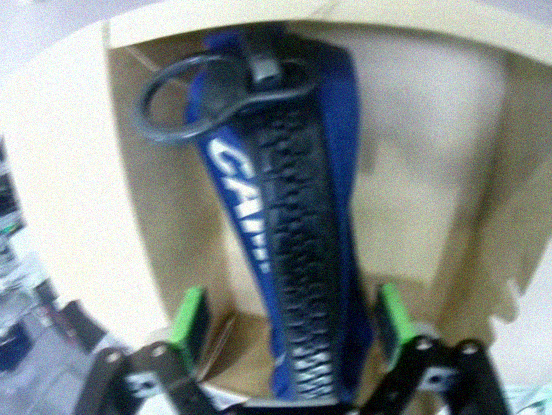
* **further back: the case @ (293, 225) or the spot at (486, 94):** the spot at (486, 94)
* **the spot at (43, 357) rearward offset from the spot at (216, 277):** 239.1 centimetres
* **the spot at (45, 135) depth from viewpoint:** 15.4 centimetres
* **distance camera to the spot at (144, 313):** 18.5 centimetres
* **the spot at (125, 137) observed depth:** 12.4 centimetres
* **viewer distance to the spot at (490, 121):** 14.4 centimetres
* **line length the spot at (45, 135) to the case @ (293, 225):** 17.0 centimetres
